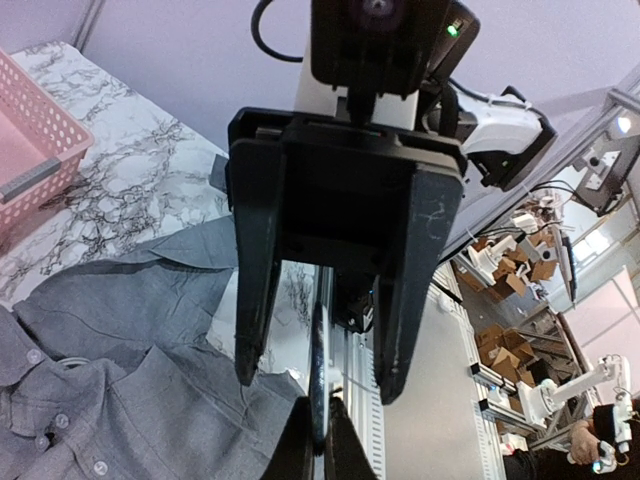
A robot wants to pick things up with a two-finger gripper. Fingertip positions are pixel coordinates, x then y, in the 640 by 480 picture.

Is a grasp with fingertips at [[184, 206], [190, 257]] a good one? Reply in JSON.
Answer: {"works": false, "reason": "finger_hits_object"}

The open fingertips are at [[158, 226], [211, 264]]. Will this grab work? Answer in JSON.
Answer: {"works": false, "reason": "slips"}

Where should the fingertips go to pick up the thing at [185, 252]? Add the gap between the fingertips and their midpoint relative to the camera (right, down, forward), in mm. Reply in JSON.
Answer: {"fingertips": [[181, 272], [188, 222]], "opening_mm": 86, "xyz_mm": [-172, 14, 419]}

